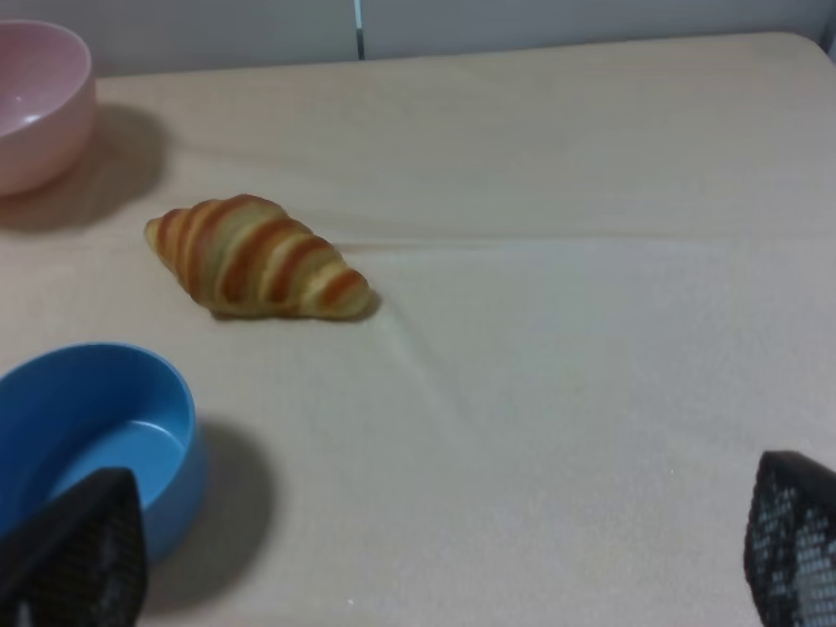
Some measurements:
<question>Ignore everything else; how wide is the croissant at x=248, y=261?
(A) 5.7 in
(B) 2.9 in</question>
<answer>(B)</answer>
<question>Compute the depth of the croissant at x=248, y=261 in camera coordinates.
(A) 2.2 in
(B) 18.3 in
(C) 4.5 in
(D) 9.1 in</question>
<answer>(B)</answer>
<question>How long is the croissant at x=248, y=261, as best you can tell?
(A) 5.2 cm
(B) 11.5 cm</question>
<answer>(B)</answer>
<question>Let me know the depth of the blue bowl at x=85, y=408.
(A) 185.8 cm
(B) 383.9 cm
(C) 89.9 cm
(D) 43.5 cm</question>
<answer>(D)</answer>
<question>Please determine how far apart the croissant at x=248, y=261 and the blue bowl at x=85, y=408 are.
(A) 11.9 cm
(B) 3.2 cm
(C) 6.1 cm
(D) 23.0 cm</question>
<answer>(A)</answer>
